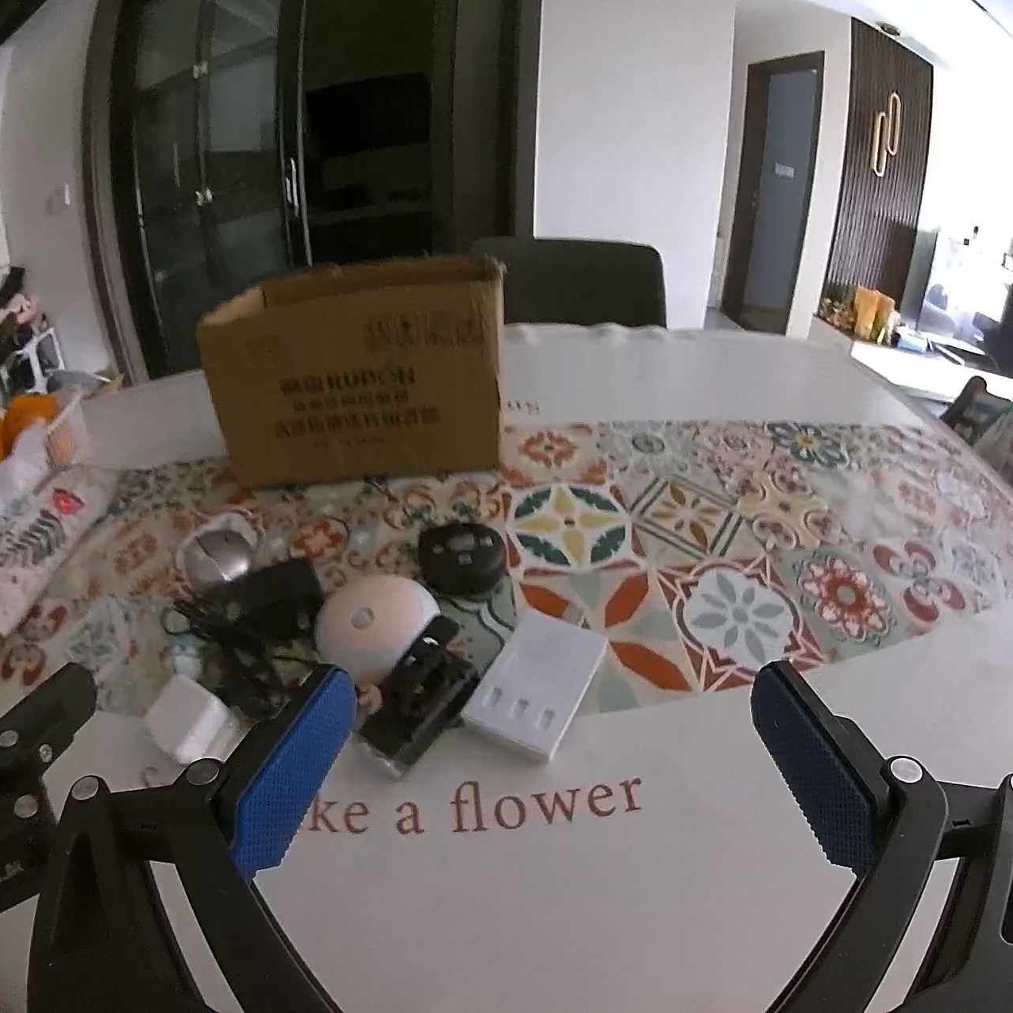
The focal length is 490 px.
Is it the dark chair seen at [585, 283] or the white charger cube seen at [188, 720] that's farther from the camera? The dark chair is further.
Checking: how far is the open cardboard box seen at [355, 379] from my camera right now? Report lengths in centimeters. That's 31.1 centimeters.
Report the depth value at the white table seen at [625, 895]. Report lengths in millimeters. About 165 millimeters from the camera.
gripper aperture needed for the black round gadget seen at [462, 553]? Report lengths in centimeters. Maybe 5.4 centimeters.
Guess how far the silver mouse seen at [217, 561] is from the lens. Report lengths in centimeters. 26.6 centimeters or so.
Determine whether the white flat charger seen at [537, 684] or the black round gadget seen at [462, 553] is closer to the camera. The white flat charger is nearer.
